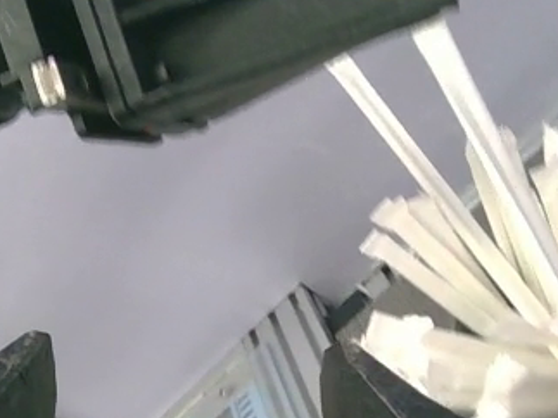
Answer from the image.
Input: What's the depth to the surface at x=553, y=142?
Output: Approximately 334 mm.
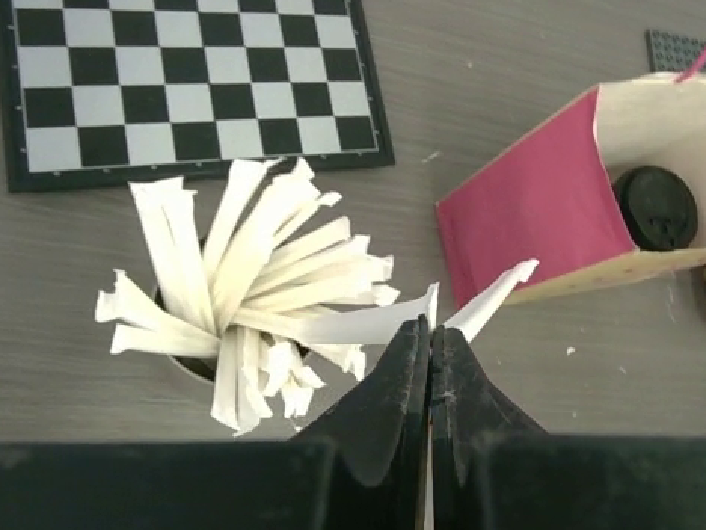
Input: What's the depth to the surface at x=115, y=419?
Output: Approximately 525 mm.
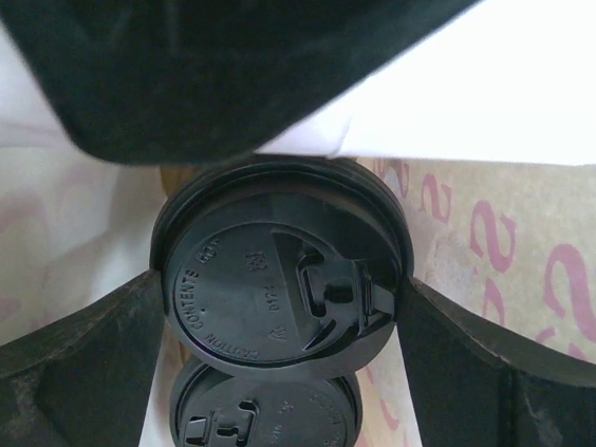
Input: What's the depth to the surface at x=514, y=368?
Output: Approximately 75 mm.
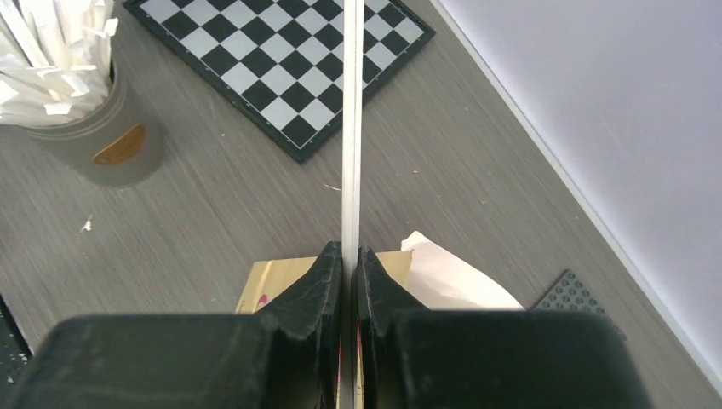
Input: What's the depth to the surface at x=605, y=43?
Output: Approximately 463 mm.
